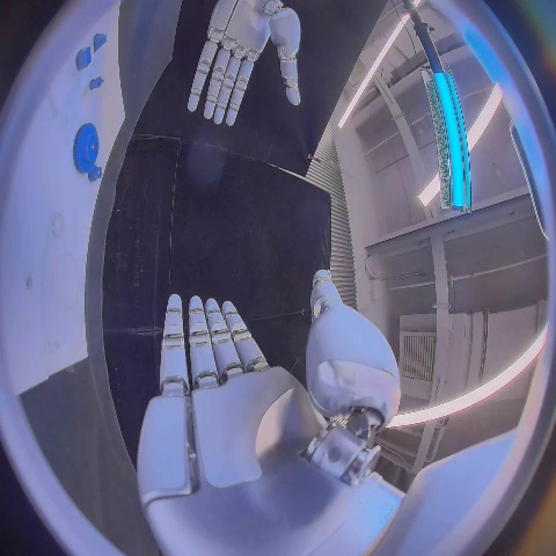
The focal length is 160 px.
farther object (the surface at (309, 145) | the surface at (133, 227)): the surface at (309, 145)
camera range to the surface at (196, 170): 0.659 m
the surface at (176, 141) camera distance: 0.611 m
the surface at (379, 314) vs the surface at (190, 141) nearer: the surface at (190, 141)
the surface at (153, 328) z distance from camera: 0.556 m
